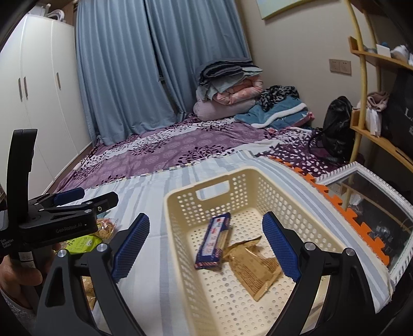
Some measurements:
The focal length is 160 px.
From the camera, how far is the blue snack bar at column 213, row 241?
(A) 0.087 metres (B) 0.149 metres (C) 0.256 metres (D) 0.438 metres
(C) 0.256 metres
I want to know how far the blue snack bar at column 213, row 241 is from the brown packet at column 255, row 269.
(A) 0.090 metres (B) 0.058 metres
(A) 0.090 metres
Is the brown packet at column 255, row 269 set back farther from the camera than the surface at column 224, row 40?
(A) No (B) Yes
(A) No
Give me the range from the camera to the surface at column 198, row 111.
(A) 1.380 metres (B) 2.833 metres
(A) 1.380 metres
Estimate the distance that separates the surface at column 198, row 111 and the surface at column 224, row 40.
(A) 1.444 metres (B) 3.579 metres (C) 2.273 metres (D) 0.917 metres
(D) 0.917 metres
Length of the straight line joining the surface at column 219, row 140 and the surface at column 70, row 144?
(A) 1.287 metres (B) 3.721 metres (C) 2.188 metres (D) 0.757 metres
(A) 1.287 metres
